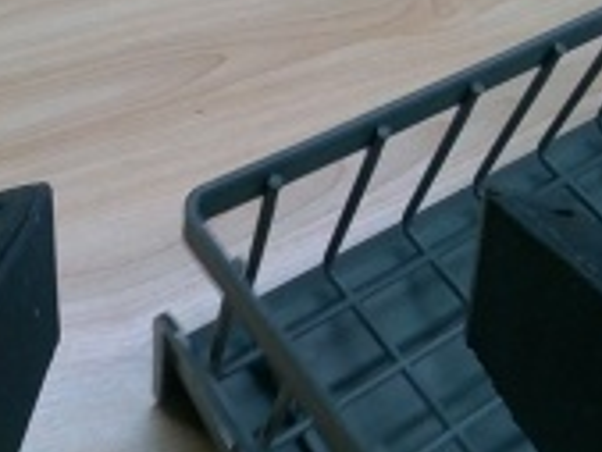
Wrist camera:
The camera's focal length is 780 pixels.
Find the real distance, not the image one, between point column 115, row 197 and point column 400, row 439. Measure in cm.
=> They're about 12.0 centimetres apart.
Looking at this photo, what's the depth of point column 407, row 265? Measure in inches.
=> I'd estimate 9.8 inches.
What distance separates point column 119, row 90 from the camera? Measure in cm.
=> Maybe 28.7 centimetres.
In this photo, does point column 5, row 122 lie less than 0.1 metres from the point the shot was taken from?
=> No.
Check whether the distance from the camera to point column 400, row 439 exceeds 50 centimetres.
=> No.
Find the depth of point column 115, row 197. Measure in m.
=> Depth: 0.260 metres.
